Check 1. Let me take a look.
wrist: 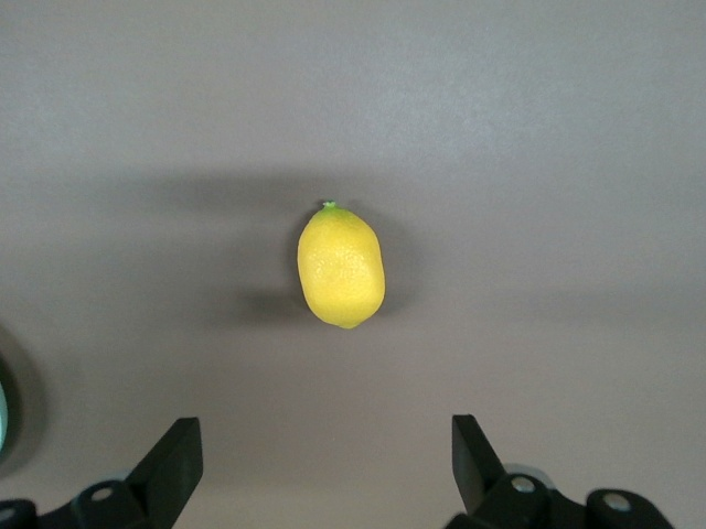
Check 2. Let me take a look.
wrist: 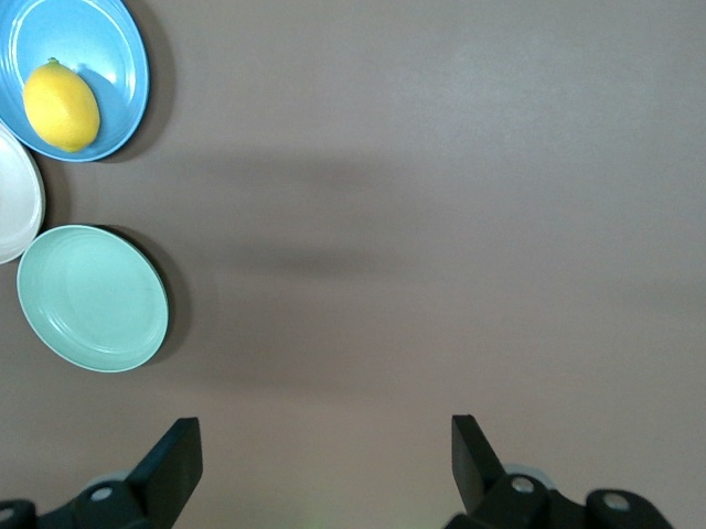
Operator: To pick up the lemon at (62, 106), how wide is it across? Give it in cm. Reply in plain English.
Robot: To grasp the lemon at (62, 106), the gripper must open about 7 cm.
